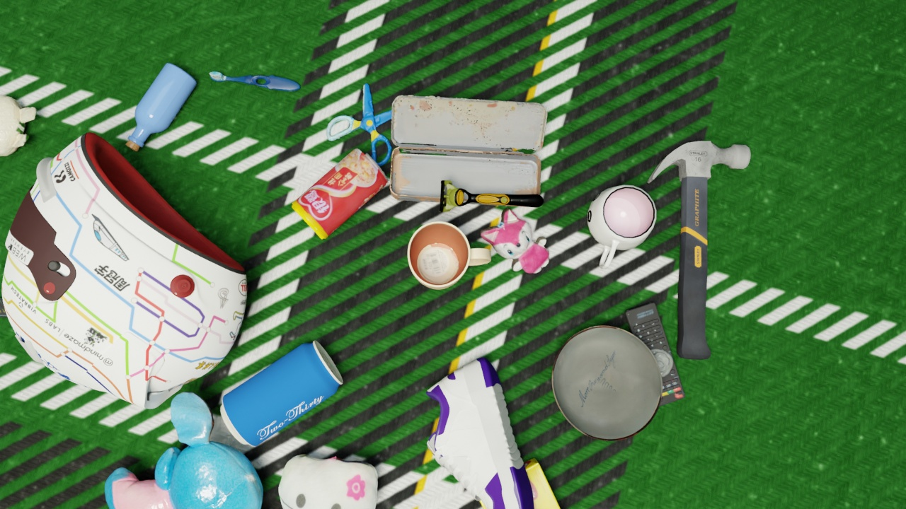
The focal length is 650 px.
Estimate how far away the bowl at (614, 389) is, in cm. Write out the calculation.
Edges: (606, 325), (606, 440)
Real span ≈ 15.6 cm
Span in the image = 440 - 325 = 115 px
Distance from the camera = focal length · real span / span in the image = 650 · 15.6 / 115 = 88.2 cm
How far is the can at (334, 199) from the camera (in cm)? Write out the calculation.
Edges: (305, 223), (375, 162)
Real span ≈ 12.9 cm
Span in the image = √((375 - 305)² + (223 - 162)²) = 93 px
Distance from the camera = focal length · real span / span in the image = 650 · 12.9 / 93 = 90.2 cm
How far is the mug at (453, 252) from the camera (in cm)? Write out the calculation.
Edges: (406, 255), (491, 255)
Real span ≈ 11.4 cm
Span in the image = 491 - 406 = 85 px
Distance from the camera = focal length · real span / span in the image = 650 · 11.4 / 85 = 87.2 cm
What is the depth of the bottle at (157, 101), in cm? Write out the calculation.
Edges: (184, 70), (130, 148)
Real span ≈ 13.4 cm
Span in the image = √((184 - 130)² + (148 - 70)²) = 95 px
Distance from the camera = focal length · real span / span in the image = 650 · 13.4 / 95 = 91.7 cm
